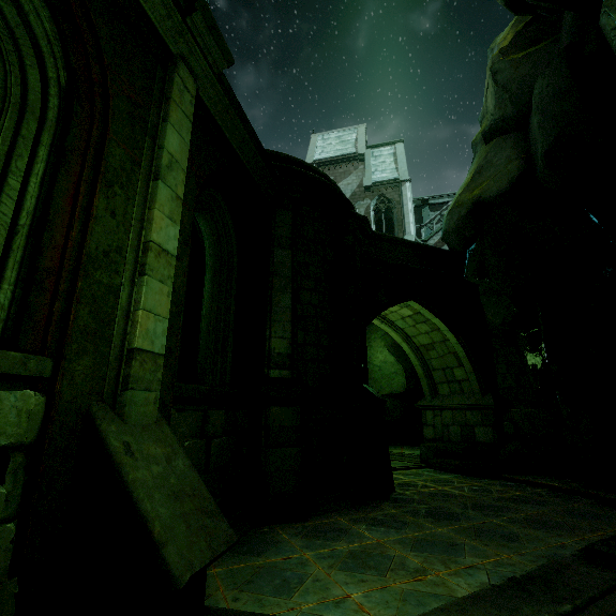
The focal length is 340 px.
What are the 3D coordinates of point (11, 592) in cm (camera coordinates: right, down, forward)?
(-214, 206, 250)

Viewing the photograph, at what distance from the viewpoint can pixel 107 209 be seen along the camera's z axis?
143 inches

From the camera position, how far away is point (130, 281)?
12.5 ft

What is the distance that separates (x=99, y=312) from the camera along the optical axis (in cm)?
343

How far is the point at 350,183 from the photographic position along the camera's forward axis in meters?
30.4

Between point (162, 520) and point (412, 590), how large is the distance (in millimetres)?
2785

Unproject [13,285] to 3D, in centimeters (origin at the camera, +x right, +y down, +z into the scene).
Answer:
(-256, -20, 301)

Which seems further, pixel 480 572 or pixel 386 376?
pixel 386 376

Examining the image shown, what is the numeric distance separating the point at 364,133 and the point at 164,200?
33154mm

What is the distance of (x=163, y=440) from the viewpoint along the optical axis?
367 cm

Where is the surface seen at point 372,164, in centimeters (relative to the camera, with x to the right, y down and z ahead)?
(599, -1336, 3175)

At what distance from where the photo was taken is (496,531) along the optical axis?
214 inches

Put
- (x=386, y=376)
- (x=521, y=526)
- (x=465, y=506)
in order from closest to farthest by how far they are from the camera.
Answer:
(x=521, y=526) → (x=465, y=506) → (x=386, y=376)

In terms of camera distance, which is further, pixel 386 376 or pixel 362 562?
pixel 386 376

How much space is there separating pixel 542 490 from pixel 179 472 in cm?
897

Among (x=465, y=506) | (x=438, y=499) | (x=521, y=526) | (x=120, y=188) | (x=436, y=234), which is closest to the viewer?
(x=120, y=188)

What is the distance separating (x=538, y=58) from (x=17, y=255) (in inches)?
537

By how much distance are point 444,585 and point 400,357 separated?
40.6ft

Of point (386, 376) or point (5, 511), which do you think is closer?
point (5, 511)

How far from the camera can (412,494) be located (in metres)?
7.95

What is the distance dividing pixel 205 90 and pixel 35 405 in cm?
492

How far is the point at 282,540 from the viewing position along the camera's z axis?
514 cm

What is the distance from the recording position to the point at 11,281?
3.01 metres
